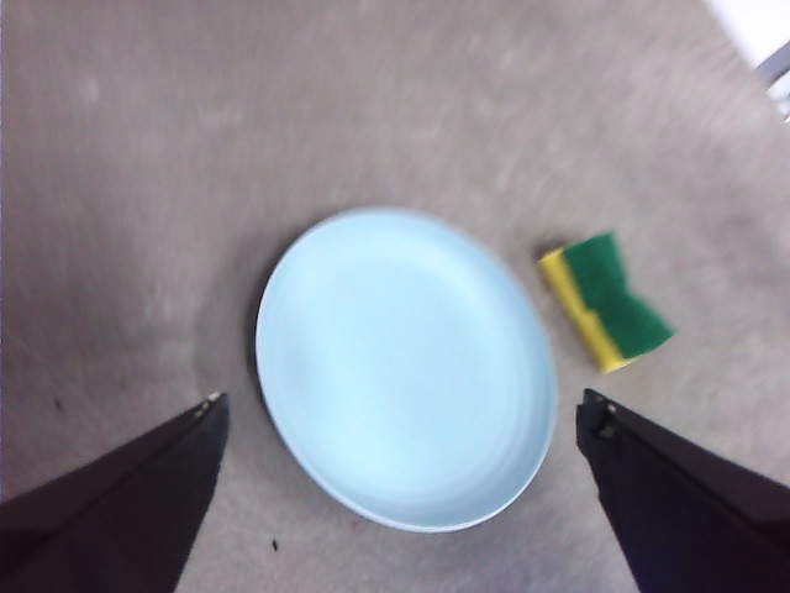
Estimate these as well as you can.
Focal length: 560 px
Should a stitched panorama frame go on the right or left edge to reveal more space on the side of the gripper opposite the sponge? left
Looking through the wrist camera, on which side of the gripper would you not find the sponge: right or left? left
